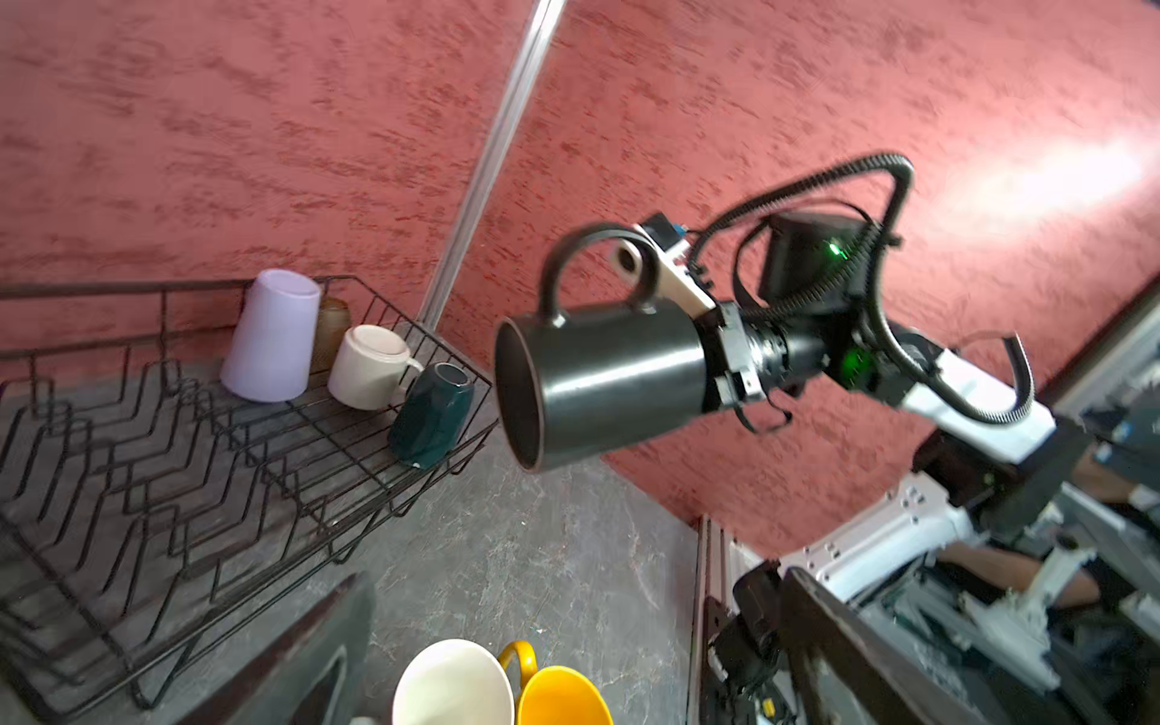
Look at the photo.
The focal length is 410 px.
From one end to the other, the lilac tumbler at 267,360 is roughly 5.9 inches.
Between the rack at 183,499 and the yellow mug at 562,698, the one closer to the camera is the yellow mug.
A gripper closing on the teal mug at 425,431 needs an opening of about 2.9 inches.
The picture puts the black mug at 598,368 at a depth of 7.8 inches.
The camera sees the white mug at 372,360 at a depth of 20.8 inches.
